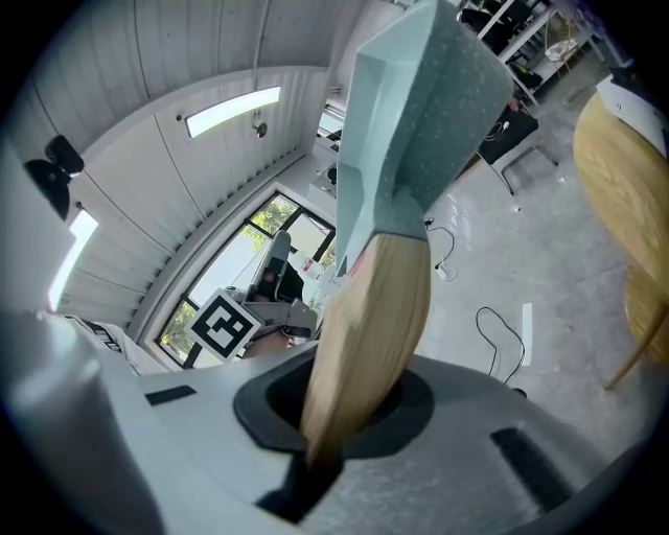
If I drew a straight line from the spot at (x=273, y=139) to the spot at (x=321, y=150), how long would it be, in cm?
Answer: Straight line: 171.0 cm.
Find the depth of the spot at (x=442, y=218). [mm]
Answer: Estimated at 1736 mm.
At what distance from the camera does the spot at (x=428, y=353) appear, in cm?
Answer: The depth is 97.3 cm.
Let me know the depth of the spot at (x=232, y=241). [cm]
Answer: Roughly 254.3 cm from the viewpoint.
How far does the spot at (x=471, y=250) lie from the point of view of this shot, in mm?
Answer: I'd say 1093 mm.
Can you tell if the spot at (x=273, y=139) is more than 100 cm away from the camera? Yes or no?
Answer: yes
